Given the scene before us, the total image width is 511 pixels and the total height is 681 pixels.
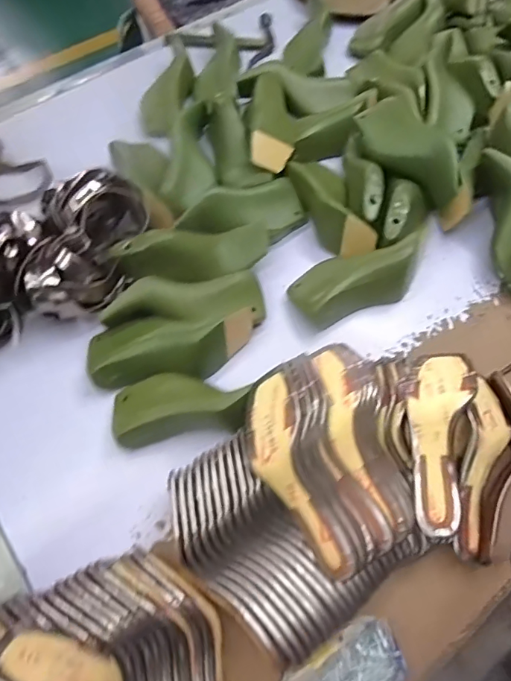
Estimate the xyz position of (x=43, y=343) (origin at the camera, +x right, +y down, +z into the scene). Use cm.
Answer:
(-31.6, 0.5, 69.9)

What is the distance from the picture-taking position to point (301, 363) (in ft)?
1.760

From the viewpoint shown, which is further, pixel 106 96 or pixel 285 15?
pixel 285 15

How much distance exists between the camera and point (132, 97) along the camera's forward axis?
0.896 metres

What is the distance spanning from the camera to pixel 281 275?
2.327 ft

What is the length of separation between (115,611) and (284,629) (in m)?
0.167

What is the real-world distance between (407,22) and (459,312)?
63.4 cm

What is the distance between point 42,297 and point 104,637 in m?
0.399

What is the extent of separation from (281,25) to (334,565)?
105.1cm

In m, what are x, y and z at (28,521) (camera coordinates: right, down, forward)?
(-0.277, 0.220, 0.573)

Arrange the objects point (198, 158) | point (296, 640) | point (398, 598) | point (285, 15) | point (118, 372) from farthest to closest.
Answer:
point (285, 15) → point (198, 158) → point (118, 372) → point (398, 598) → point (296, 640)

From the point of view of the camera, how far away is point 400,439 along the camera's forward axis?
1.811ft

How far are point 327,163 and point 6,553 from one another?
0.764m

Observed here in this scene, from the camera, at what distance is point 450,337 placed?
66.8 cm

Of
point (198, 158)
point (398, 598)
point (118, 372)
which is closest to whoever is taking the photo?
point (398, 598)

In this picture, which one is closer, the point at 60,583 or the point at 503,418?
the point at 60,583

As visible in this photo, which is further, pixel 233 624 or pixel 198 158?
pixel 198 158

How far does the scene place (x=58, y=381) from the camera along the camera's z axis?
2.257 ft

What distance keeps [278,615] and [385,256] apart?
1.546 ft

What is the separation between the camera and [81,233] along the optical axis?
2.152 ft

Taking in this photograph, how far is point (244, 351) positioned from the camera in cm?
67.0

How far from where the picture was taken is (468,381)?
0.544 metres

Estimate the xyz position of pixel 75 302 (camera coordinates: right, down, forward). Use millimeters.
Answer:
(-240, -50, 627)
